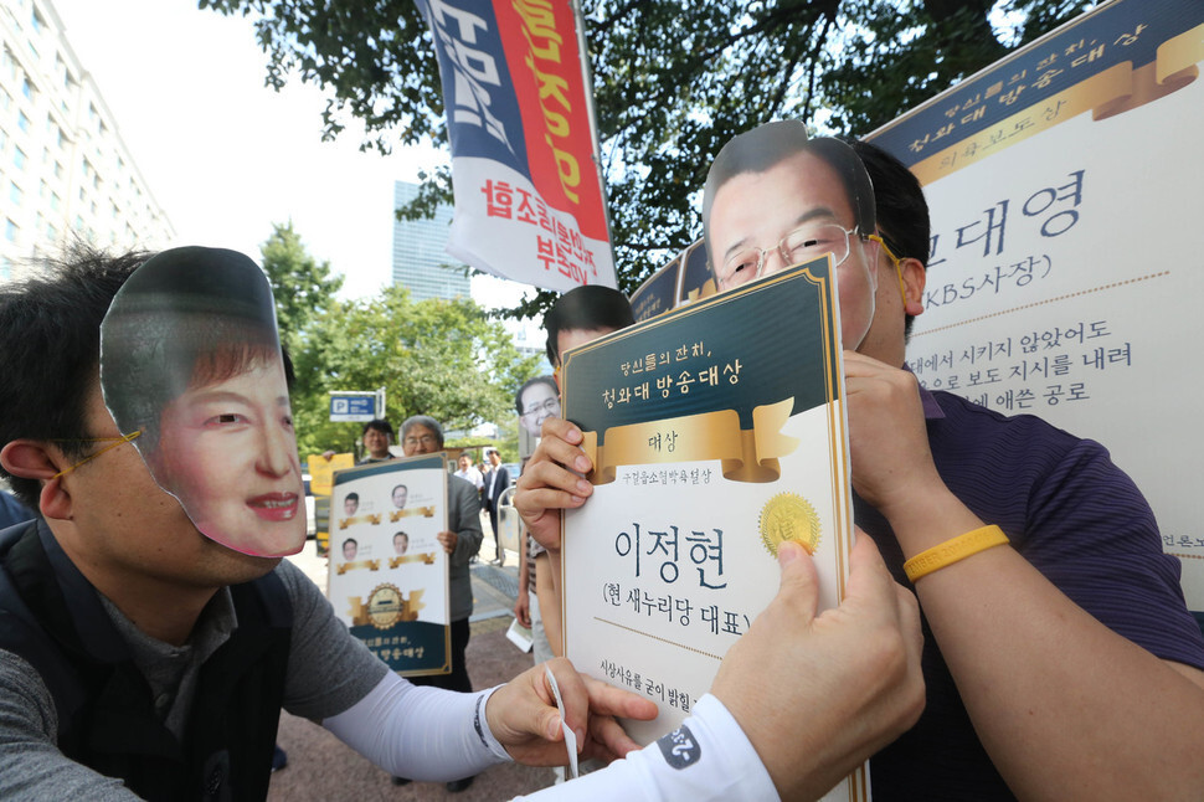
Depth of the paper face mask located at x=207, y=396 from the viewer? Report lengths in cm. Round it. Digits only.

49

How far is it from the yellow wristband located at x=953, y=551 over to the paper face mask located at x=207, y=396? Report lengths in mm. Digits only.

548

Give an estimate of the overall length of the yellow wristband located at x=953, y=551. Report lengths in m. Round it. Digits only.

0.06

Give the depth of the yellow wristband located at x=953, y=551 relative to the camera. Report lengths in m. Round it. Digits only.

0.38

